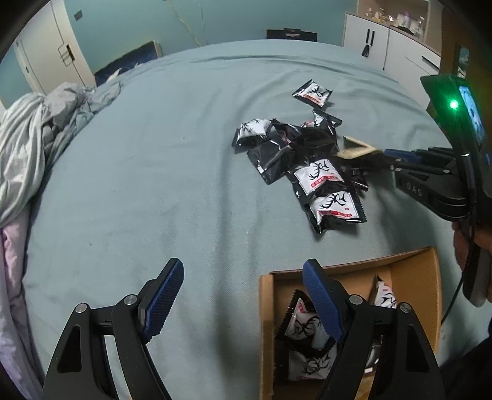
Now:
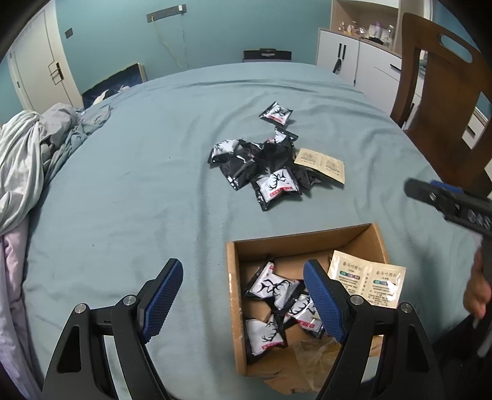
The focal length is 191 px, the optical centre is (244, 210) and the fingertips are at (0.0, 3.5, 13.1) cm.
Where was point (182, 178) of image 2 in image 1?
[197, 164]
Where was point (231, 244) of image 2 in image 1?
[269, 276]
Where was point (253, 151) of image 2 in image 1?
[289, 135]
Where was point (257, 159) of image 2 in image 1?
[295, 145]
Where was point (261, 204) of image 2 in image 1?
[300, 199]
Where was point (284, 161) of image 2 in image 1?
[326, 150]
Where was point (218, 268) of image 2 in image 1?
[242, 288]
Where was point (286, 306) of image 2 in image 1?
[325, 347]
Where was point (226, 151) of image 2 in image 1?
[255, 133]
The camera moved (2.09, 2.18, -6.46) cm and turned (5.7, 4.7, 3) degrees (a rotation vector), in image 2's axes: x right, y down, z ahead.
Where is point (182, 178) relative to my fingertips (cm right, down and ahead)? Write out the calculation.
In image 1: (197, 164)
Lens distortion: small
With the camera's turn undone = (197, 164) rotated by (-5.7, -4.7, -3) degrees = (179, 186)
Disparity in y = 186 − 178 = 8 px, too small to triangulate
Depth ≈ 32.0 cm
Right of the camera ≈ -10.9 cm
Down from the camera ≈ -5.6 cm
Offset = (right, down, depth) − fingertips = (-10.9, -5.6, 32.0) − (0.0, 3.5, 13.1) = (-10.9, -9.1, 18.9) cm
Between the fingers? no
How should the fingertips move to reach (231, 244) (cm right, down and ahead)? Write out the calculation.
In image 1: (269, 276)
Lens distortion: small
With the camera's turn undone = (269, 276) rotated by (-5.7, -4.7, -3) degrees = (258, 296)
Disparity in y = 296 − 244 = 52 px
Pixels from centre = 296 − 210 = 86 px
Depth = (focal length × move down − pixels from centre × move ahead) / disparity = (191 × 2.18 − 86 × (-6.46)) / 52 = (416.38 − (-555.56)) / 52 = 971.94 / 52 = 18.7 cm
Right of the camera = (x − centre x) × depth / focal length = (231 − 244) × 18.7 / 191 = -1.3 cm
Down from the camera = (y − centre y) × depth / focal length = (244 − 210) × 18.7 / 191 = 3.3 cm
Offset = (right, down, depth) − fingertips = (-1.3, 3.3, 18.7) − (0.0, 3.5, 13.1) = (-1.3, -0.2, 5.6) cm
Between the fingers? no
